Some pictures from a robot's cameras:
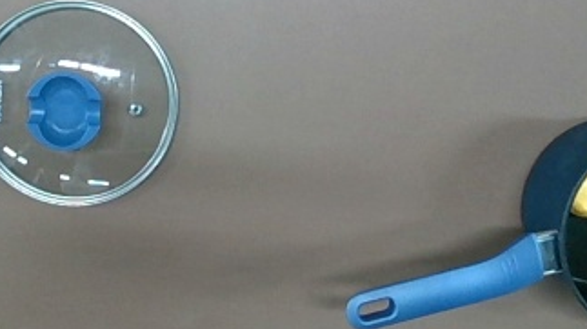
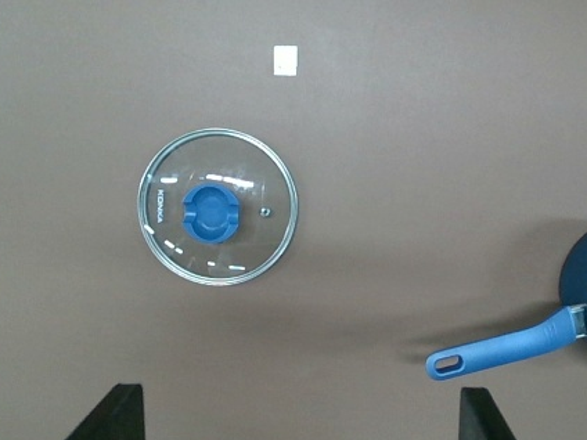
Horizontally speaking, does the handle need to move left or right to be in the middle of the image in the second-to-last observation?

left

